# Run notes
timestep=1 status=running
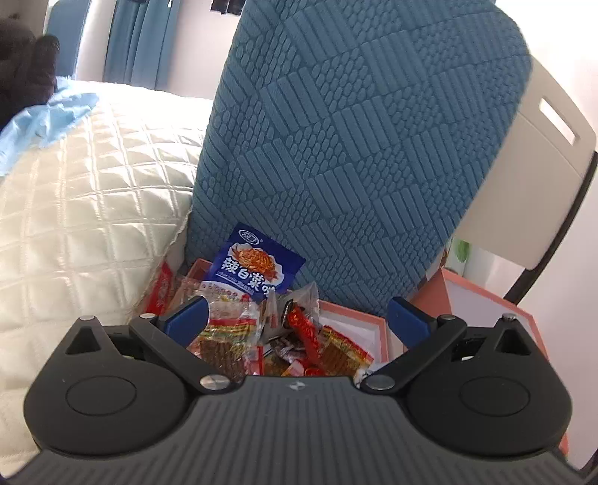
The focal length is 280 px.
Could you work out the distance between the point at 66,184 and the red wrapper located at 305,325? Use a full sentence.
The point at 66,184 and the red wrapper located at 305,325 sit about 0.373 m from each other.
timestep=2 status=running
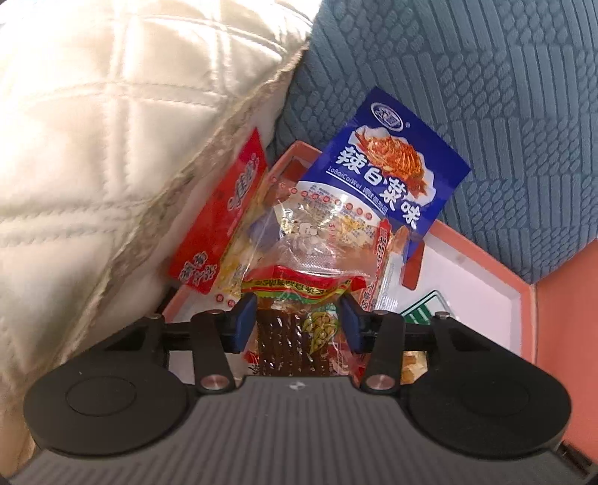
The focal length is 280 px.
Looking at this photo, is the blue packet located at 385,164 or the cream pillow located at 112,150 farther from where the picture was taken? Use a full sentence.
Measured from the camera, the farther of the blue packet located at 385,164 and the cream pillow located at 112,150 is the blue packet.
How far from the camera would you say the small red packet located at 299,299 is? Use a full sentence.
The small red packet located at 299,299 lies at roughly 0.150 m from the camera.
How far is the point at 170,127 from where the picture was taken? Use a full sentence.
The point at 170,127 appears at a camera distance of 0.095 m.
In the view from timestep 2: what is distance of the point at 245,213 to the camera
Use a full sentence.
The photo places the point at 245,213 at a depth of 0.191 m.
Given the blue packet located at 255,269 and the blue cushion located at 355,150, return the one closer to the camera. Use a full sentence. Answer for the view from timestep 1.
The blue packet located at 255,269 and the blue cushion located at 355,150 differ in depth, and the closer of them is the blue cushion.
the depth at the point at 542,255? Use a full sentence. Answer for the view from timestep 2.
Looking through the camera, the point at 542,255 is about 0.234 m away.
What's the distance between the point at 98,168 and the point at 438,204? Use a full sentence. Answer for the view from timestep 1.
The point at 98,168 and the point at 438,204 sit about 0.459 m from each other.
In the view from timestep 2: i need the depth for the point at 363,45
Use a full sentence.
The estimated depth of the point at 363,45 from the camera is 0.173 m.
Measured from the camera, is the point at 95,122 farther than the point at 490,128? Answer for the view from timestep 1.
Yes.
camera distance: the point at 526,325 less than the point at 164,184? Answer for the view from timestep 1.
No.
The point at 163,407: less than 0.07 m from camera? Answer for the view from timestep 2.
Yes.
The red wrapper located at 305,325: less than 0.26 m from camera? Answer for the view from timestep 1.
No.
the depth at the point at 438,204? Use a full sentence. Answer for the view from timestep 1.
Judging by eye, the point at 438,204 is 0.348 m from the camera.
